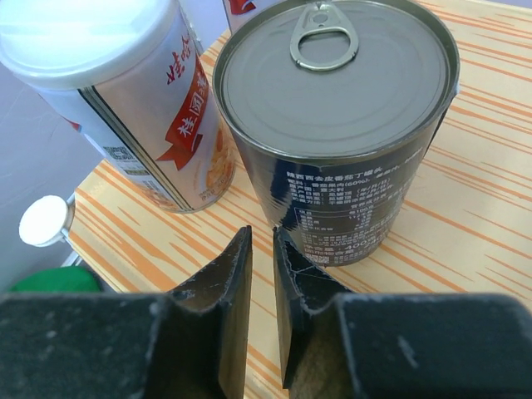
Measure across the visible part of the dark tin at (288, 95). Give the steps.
True size ~ 7.3 cm
Endpoints: (217, 60), (420, 160)
Apparent size = sqrt((420 - 217)**2 + (160 - 60)**2) = 226 px
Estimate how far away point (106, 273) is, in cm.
19.3
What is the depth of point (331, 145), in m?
0.087
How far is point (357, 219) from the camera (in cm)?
12.1
